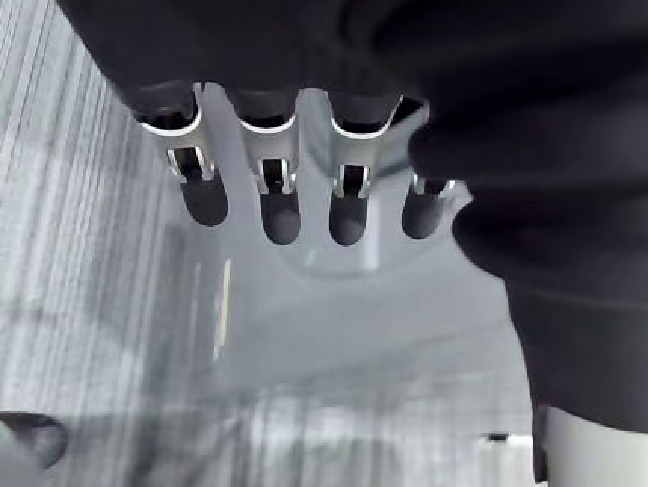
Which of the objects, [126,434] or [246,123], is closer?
[246,123]

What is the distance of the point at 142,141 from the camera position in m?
0.66

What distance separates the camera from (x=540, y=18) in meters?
0.05

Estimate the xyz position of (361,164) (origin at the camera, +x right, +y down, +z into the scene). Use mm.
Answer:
(12, -25, 148)

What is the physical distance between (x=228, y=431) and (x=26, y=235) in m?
0.33

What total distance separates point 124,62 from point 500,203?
7.1 cm

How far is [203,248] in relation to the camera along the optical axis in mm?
647

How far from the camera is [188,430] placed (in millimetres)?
572

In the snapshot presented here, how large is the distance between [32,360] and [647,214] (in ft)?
2.02

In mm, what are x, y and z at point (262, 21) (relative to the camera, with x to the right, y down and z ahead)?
(-9, -32, 72)

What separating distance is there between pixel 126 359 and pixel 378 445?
1.245ft

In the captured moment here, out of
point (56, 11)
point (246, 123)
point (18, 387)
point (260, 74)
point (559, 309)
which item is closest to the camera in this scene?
point (559, 309)

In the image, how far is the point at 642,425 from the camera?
5.5cm

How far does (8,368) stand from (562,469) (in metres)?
0.60

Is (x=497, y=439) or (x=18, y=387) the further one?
(x=497, y=439)

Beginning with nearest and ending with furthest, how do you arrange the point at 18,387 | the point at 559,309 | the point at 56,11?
the point at 559,309
the point at 18,387
the point at 56,11

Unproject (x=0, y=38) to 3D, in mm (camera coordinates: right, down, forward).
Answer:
(-385, -241, 623)

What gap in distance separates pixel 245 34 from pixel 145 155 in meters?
0.62

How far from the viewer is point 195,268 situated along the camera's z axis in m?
0.64

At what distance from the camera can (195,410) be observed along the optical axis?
22.91 inches

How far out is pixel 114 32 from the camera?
8.2 centimetres

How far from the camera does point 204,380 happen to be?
597mm

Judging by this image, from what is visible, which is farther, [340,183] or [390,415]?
[390,415]
